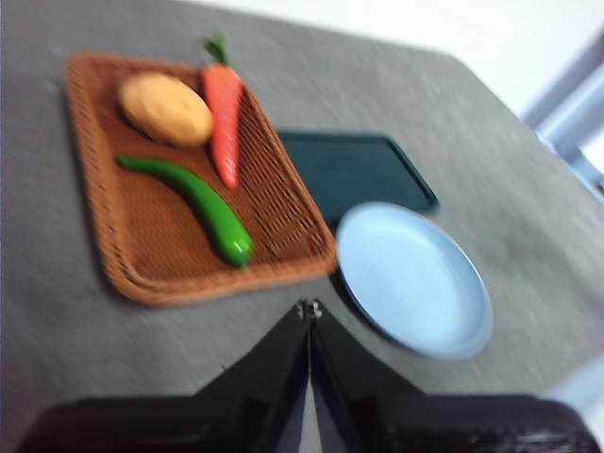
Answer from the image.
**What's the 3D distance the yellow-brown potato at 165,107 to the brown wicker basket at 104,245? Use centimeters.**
Straight line: 17.8 cm.

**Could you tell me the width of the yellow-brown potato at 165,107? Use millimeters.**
Something like 64 mm.

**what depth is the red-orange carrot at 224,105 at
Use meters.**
Approximately 0.461 m.

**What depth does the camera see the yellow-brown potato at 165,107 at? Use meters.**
0.423 m, roughly.

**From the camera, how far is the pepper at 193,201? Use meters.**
Somewhere near 0.403 m.

